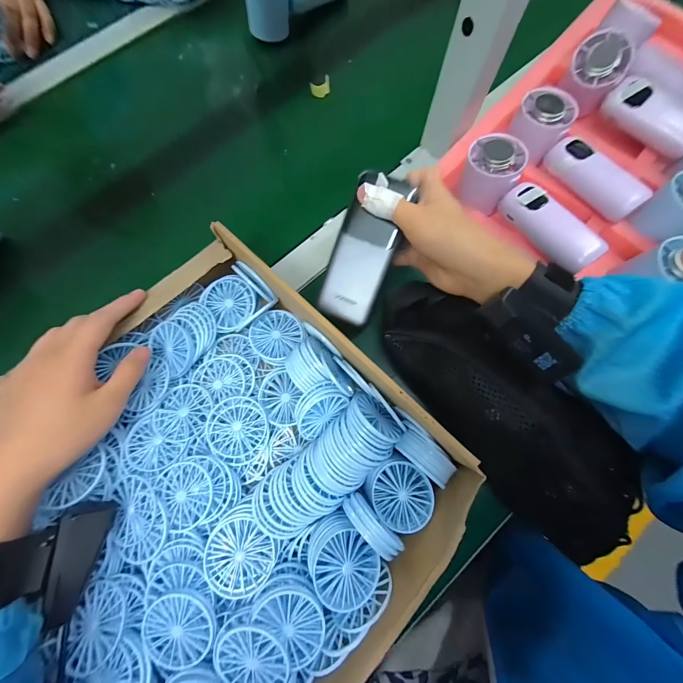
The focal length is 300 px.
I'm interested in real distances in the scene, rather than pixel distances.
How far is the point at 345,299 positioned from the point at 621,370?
20.5 centimetres

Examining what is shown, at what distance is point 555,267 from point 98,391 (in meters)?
0.35

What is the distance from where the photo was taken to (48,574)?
19.8cm

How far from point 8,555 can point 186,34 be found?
27.85 inches

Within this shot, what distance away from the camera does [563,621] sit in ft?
0.70

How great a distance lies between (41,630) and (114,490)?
83 mm

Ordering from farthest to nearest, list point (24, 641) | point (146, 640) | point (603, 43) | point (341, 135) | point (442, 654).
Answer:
point (341, 135)
point (603, 43)
point (442, 654)
point (146, 640)
point (24, 641)

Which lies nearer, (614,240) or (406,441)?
(406,441)

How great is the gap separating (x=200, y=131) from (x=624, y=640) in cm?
66.2

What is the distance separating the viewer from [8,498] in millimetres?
185

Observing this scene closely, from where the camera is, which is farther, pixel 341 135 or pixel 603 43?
pixel 341 135

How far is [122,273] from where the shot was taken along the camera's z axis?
0.49 meters

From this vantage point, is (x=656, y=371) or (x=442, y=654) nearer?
(x=656, y=371)

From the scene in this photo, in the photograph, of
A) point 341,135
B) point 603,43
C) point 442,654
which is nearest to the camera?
point 442,654

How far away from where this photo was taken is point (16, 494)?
0.618 feet

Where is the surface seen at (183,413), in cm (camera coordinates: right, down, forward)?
(-14.2, 6.5, 27.3)

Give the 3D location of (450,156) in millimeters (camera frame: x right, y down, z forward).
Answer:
(119, -203, 331)

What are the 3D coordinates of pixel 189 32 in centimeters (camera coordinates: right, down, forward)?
(-24.9, -50.7, 49.6)

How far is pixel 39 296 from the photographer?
40.2cm

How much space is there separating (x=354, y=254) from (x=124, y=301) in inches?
7.88

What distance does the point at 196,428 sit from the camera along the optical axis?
0.891 ft

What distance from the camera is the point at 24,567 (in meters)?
0.19

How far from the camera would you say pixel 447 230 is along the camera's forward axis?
0.776ft
